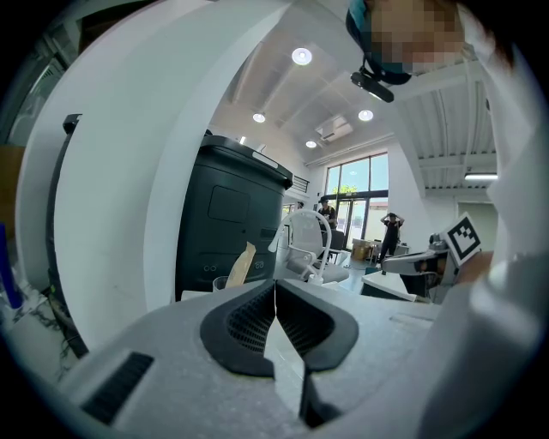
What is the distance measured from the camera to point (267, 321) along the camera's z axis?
0.292ft

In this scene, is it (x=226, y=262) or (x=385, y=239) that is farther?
(x=385, y=239)

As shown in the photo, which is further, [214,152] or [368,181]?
[368,181]

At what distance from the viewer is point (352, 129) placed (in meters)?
4.448

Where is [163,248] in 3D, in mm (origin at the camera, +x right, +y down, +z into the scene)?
(-231, 67, 218)

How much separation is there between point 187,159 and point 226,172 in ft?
0.658

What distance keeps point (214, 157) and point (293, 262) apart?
39.71 inches

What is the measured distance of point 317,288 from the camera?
0.289 feet

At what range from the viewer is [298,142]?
6376 mm

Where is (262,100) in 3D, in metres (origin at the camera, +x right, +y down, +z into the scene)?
(-0.444, -4.621, 4.151)

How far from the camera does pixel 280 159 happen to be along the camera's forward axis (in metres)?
6.067

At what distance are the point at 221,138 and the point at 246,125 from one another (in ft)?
19.295

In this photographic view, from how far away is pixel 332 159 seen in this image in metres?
6.225

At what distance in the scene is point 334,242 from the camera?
7.332ft

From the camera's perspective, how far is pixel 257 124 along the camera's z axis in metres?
5.112

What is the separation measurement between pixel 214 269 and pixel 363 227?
604.9 centimetres

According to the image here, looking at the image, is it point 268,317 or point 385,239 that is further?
point 385,239

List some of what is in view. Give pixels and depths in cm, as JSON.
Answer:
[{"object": "cup", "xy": [220, 284], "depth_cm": 32.6}, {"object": "toothbrush", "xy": [239, 264], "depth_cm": 29.6}]
